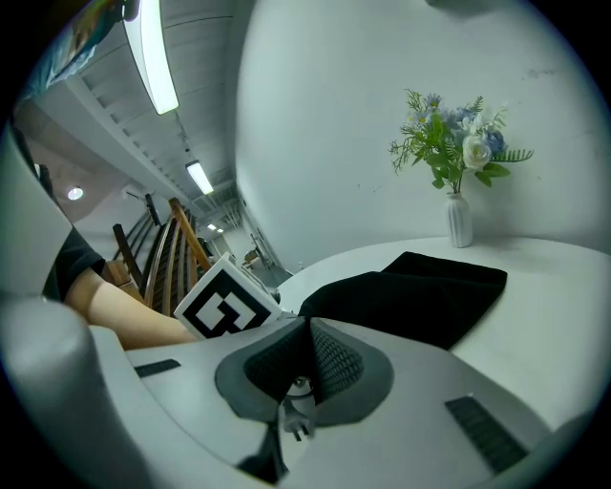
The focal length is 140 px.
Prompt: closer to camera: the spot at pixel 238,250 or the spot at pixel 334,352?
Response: spot at pixel 334,352

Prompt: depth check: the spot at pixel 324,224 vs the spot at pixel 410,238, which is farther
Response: spot at pixel 324,224

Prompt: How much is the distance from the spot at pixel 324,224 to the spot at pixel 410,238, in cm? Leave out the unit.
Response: 51.2

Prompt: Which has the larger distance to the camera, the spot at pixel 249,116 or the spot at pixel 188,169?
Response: spot at pixel 188,169

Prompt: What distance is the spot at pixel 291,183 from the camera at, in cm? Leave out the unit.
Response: 92.9

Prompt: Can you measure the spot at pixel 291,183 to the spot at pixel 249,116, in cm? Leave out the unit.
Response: 73.7

